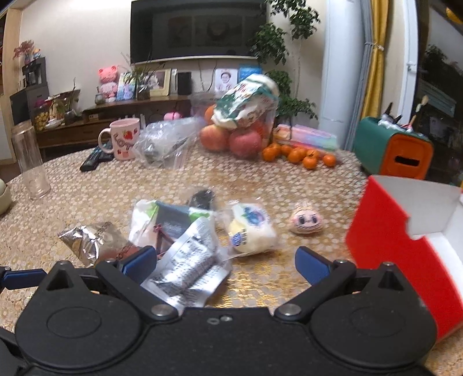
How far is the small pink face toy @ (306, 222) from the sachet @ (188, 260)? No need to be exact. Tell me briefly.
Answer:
Approximately 174mm.
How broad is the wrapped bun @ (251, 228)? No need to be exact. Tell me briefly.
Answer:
Best guess: 56mm.
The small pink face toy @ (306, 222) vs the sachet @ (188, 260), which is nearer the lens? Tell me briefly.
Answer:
The sachet is closest.
